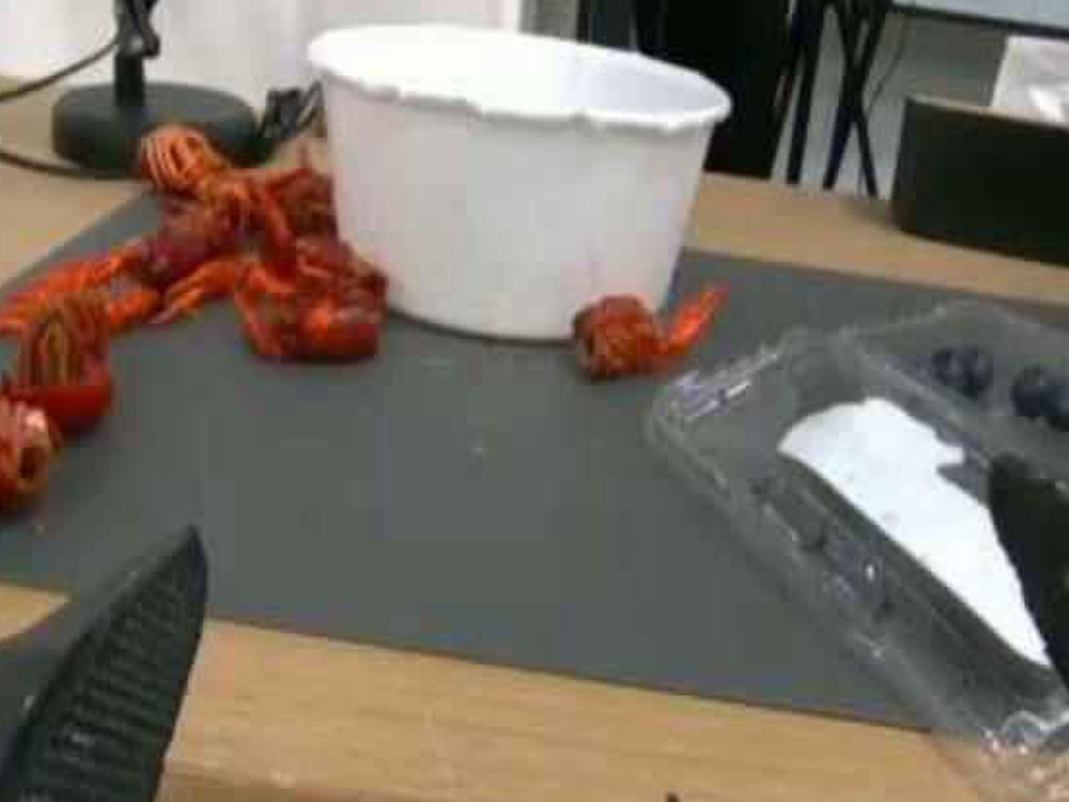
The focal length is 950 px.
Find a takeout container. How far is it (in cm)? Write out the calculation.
Position in the image: (516, 173)
Edge pixels: (332, 160), (688, 211)
Span in pixels = √((688 − 332)² + (211 − 160)²) = 360 px
Real span ≈ 17.8 cm
Distance = focal length × real span / span in pixels = 950 × 17.8 / 360 = 47.0 cm
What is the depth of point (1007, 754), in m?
0.26
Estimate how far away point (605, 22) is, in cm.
93.9
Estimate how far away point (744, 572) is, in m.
0.33
